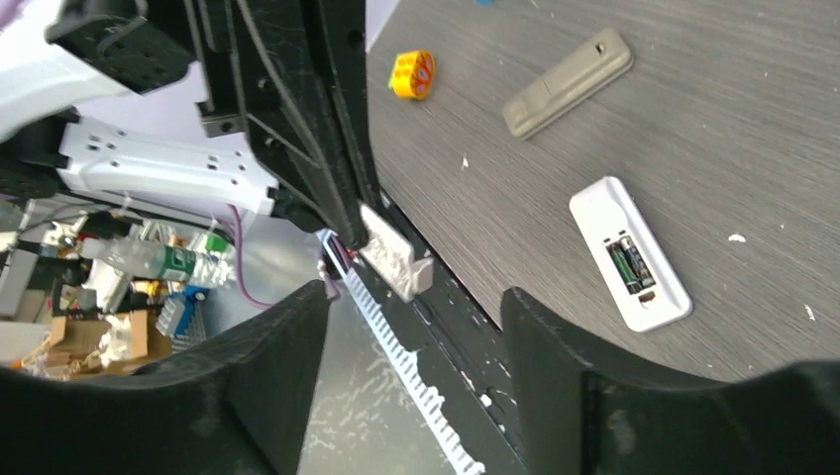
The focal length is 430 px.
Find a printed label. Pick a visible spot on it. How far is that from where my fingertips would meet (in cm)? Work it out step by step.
Where the fingertips would meet: pixel (413, 287), depth ~ 14.9 cm
Printed label: pixel (179, 264), depth ~ 77.6 cm
Forward = object depth - fingertip depth = 77.6 - 14.9 = 62.7 cm
Right of the fingertips ~ -44.0 cm
Down from the fingertips ~ 3.0 cm
Straight-line distance = sqrt(forward**2 + right**2 + down**2) = sqrt(62.7**2 + (-44.0)**2 + 3.0**2) = 76.7 cm
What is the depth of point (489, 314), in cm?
44.0
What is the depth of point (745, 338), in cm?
30.0
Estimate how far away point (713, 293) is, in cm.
31.8
